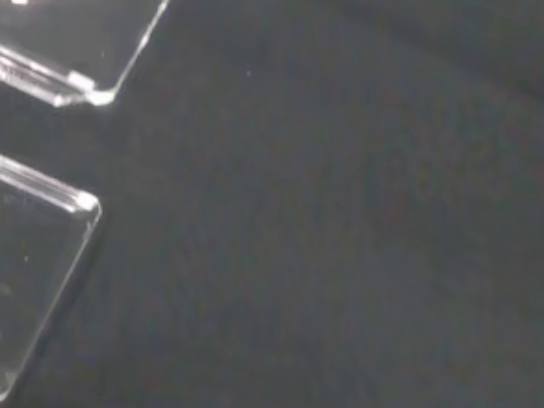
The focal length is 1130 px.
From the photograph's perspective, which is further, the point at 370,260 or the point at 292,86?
the point at 292,86

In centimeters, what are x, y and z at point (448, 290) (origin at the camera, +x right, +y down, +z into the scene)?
(7.9, 3.9, 50.5)

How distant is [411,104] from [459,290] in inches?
3.94

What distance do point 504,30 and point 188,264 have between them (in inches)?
9.33

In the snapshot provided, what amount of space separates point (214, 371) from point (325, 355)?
49 mm

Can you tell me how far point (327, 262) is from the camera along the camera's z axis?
1.614 ft

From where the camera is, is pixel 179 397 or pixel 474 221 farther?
pixel 474 221

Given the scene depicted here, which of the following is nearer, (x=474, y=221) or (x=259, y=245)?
(x=259, y=245)

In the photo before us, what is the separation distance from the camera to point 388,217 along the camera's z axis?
0.515 m

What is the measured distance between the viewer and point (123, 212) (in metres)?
0.472

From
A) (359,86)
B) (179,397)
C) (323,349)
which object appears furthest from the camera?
(359,86)

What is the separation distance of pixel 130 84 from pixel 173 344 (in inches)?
4.93

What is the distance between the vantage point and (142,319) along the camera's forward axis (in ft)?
1.478

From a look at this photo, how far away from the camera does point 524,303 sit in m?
0.515

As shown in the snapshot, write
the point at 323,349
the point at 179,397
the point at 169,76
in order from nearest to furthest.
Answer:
the point at 179,397 < the point at 323,349 < the point at 169,76

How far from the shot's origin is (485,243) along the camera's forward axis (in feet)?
1.722

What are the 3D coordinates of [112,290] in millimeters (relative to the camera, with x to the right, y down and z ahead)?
(-64, 34, 453)

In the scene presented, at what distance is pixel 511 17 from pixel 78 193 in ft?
0.879

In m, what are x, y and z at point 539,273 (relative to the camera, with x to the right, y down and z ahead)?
(0.124, 0.032, 0.527)

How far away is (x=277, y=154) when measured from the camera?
512 millimetres

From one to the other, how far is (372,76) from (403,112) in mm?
24

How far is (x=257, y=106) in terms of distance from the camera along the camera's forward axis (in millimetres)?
522

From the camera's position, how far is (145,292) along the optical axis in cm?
45.7
